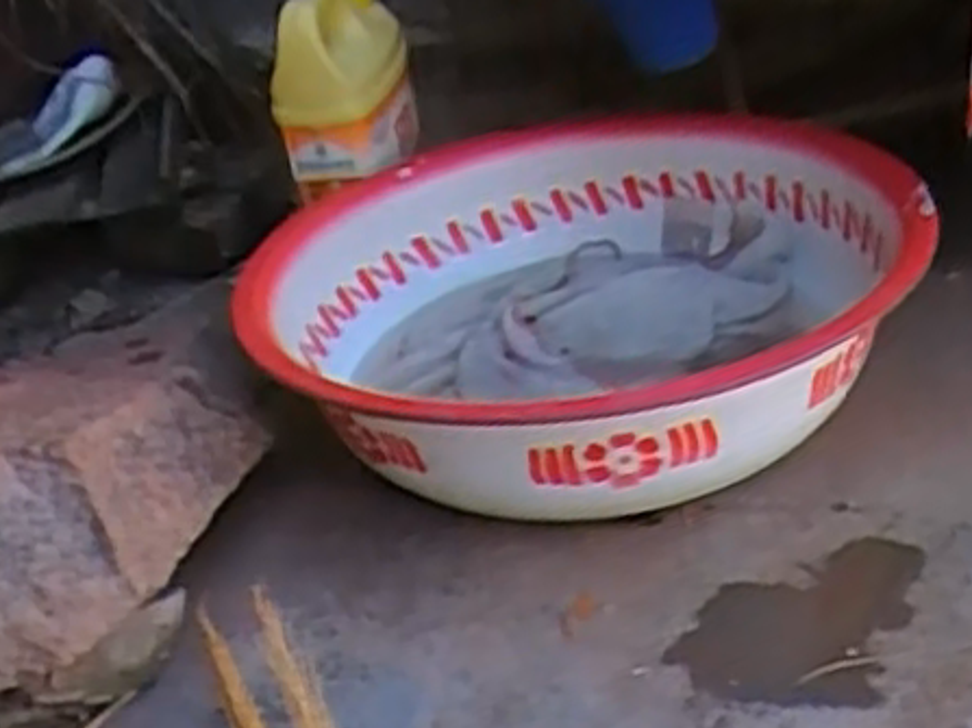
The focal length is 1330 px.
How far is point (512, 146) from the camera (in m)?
0.73
